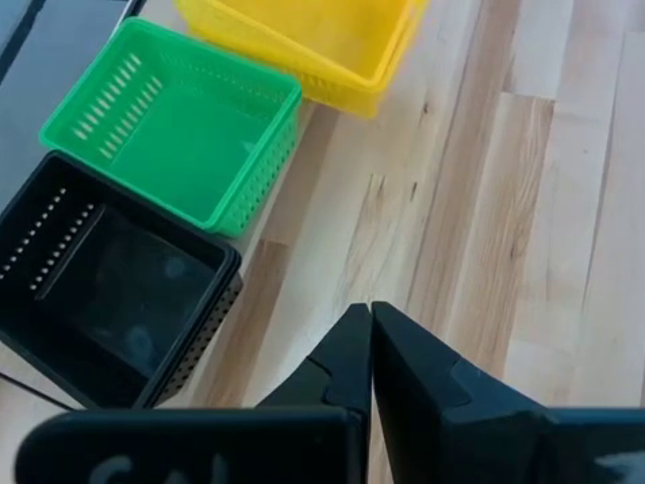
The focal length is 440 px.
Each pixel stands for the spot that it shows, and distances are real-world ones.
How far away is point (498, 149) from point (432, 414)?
0.34 metres

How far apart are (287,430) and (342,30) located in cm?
39.7

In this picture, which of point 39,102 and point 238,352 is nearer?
point 238,352

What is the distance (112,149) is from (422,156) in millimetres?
250

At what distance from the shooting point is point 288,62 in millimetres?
305

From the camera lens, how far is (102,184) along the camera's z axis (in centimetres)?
29.1

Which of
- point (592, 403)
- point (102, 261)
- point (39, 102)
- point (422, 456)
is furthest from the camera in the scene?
point (39, 102)

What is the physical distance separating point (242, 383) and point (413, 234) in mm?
176

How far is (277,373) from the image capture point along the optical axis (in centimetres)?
33.2

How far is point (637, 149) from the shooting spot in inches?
13.34

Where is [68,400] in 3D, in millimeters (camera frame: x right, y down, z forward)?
(-180, 113, 309)

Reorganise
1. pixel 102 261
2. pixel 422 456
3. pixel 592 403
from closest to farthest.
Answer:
pixel 422 456, pixel 592 403, pixel 102 261

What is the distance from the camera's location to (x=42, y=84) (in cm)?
165.5

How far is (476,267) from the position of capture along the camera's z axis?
0.33 meters

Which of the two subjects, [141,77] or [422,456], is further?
[141,77]

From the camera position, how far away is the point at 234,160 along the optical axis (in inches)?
13.51

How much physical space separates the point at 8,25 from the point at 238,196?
2.13m

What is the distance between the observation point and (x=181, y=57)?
326 millimetres

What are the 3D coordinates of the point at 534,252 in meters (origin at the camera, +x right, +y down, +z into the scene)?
(0.160, 0.008, 0.328)

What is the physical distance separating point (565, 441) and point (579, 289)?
32.6 cm

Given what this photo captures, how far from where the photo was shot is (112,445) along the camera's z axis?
0.04 metres

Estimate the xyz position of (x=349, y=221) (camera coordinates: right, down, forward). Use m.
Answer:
(0.022, -0.017, 0.361)

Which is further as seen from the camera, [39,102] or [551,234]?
[39,102]
